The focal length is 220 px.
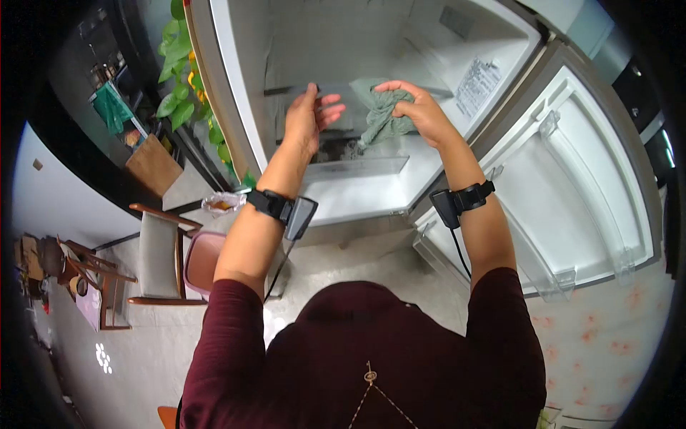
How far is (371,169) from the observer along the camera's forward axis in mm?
803

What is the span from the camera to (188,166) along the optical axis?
1577 millimetres

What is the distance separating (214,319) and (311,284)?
1.198 meters

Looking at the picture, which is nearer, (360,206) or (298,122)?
(298,122)

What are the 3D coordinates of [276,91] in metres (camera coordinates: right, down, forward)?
(-0.125, -0.236, 0.326)

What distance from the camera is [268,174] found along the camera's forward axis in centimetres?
32.1

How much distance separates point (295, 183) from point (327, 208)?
42.2cm

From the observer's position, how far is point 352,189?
0.783 m

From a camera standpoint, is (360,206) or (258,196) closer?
(258,196)

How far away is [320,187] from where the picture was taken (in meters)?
0.768

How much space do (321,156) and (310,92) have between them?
46.5 cm

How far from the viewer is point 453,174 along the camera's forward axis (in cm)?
32.1

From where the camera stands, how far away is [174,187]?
1453 mm

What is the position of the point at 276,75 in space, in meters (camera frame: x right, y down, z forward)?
(-0.217, -0.455, 0.539)

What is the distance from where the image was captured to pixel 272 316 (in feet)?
4.263

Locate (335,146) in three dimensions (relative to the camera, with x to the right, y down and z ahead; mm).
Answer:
(-43, -297, 807)

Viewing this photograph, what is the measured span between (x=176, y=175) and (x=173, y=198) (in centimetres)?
33.8

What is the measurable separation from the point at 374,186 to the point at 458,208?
486 millimetres

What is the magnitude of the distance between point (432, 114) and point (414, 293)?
1344 mm

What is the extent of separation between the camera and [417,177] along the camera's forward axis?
2.220ft
